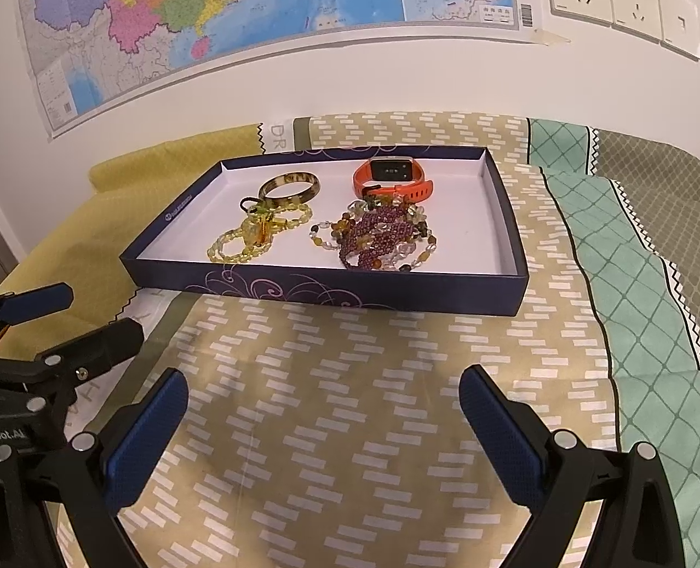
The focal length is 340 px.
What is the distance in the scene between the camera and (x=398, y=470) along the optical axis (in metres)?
0.131

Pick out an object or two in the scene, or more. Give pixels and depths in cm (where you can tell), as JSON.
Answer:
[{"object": "orange smartwatch", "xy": [392, 176], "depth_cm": 31.3}, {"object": "brown bangle", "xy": [291, 184]}, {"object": "shallow dark blue tray", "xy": [320, 290], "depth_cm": 20.2}, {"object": "yellow bead bracelet", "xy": [254, 235]}]

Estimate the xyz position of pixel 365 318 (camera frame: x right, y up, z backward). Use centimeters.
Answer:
(0.9, -2.0, -20.1)

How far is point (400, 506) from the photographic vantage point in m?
0.119

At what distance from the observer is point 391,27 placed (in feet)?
1.000

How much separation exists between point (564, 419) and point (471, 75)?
36.6 cm

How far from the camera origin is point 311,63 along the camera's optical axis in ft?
1.161

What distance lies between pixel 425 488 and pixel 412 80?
399 mm

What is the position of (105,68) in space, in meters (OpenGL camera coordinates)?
(-0.417, 0.378, -0.377)

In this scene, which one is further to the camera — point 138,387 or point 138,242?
point 138,242

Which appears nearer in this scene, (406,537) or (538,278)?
(406,537)

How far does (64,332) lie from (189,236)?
155mm

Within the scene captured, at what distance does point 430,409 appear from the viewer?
0.152 metres

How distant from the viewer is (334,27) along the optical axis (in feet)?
1.036

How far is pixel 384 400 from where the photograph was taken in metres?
0.159

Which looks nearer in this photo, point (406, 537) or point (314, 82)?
point (406, 537)

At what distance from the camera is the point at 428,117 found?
1.167ft

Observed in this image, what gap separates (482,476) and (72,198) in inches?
37.75
